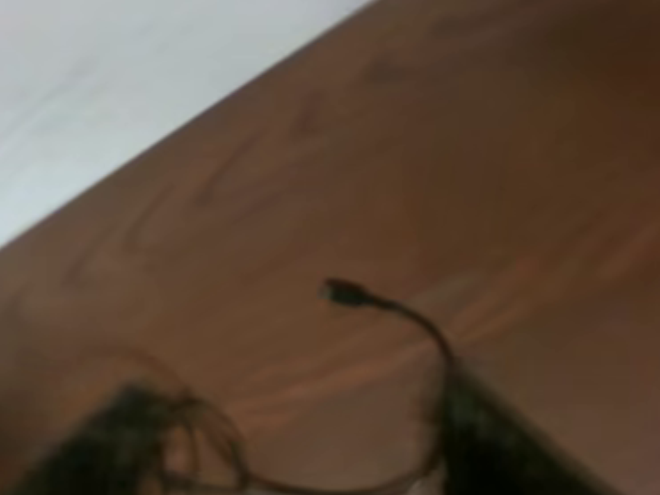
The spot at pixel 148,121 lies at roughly 633 mm from the camera.
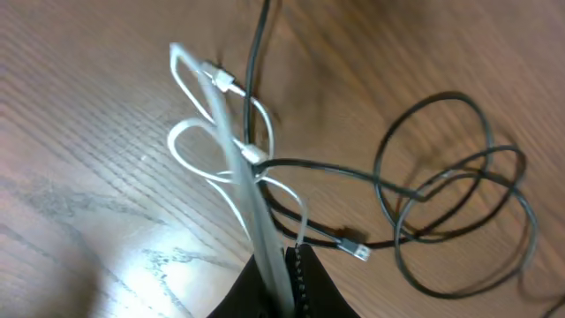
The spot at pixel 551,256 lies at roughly 326 mm from the camera.
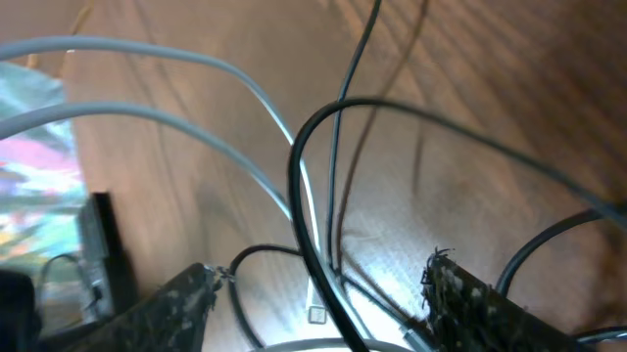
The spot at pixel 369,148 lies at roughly 230 mm from the camera.
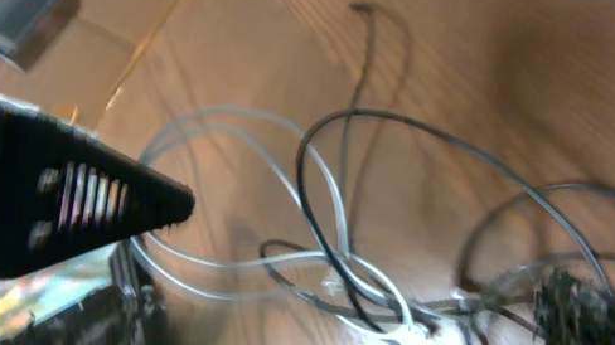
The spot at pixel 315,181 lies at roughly 413 mm from the camera.
